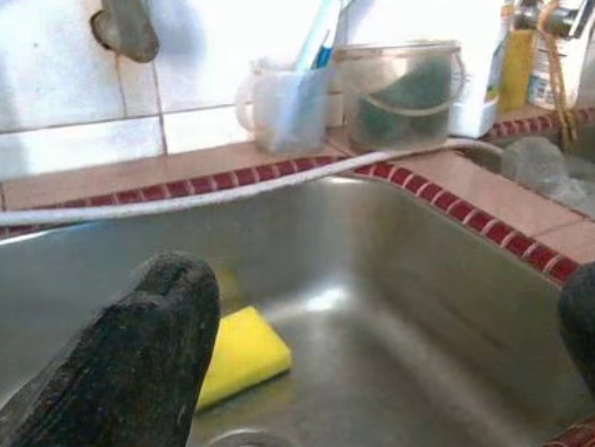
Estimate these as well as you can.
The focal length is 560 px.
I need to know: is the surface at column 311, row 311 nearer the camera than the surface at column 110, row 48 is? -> Nope
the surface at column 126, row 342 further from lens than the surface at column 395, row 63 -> Nope
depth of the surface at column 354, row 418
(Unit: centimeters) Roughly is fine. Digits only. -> 44
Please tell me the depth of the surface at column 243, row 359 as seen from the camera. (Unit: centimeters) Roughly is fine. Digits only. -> 46
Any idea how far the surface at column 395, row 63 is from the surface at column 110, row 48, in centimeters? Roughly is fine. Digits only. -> 23
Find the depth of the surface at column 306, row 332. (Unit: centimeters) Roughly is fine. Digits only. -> 52
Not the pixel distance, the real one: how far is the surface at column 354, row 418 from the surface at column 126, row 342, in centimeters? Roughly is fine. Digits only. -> 40
